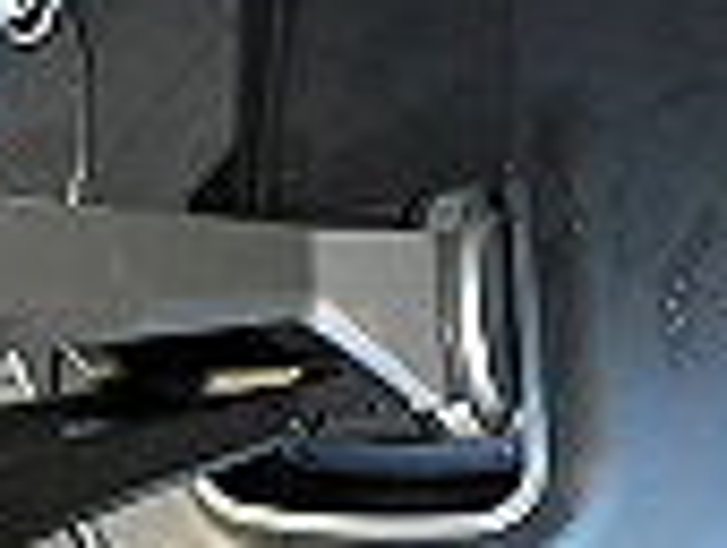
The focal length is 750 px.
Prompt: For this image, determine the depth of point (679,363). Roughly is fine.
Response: 14 in

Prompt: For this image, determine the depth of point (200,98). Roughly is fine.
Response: 20 in

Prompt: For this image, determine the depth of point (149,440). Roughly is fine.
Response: 8 in

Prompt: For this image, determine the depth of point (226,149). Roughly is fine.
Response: 20 in

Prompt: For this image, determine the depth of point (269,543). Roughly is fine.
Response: 18 in

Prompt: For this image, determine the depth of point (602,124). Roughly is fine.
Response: 15 in

